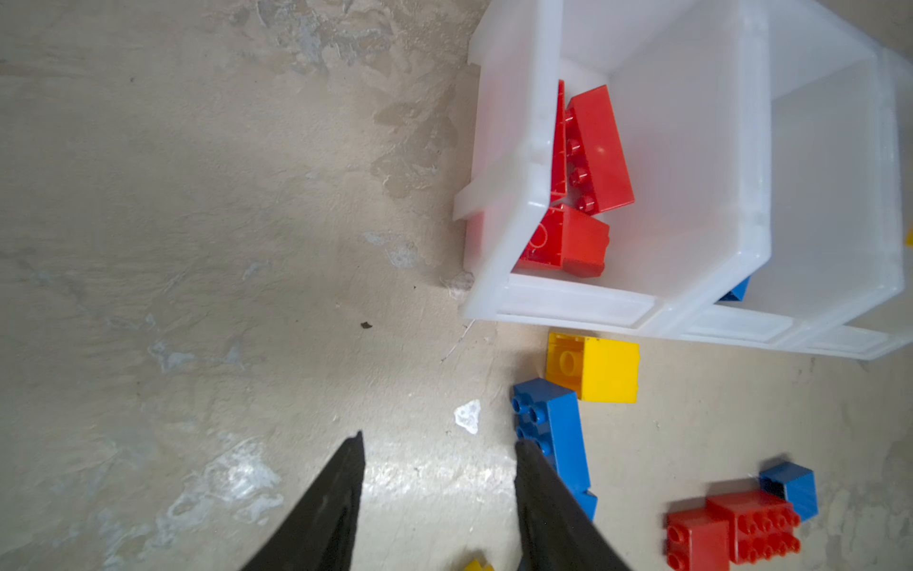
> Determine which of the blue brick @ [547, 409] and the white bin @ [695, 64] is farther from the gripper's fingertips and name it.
the white bin
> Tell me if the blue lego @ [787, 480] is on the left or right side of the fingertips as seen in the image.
right
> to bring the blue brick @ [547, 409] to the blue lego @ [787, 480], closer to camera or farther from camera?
farther
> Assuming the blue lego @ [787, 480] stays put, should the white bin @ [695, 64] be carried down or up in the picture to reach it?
down
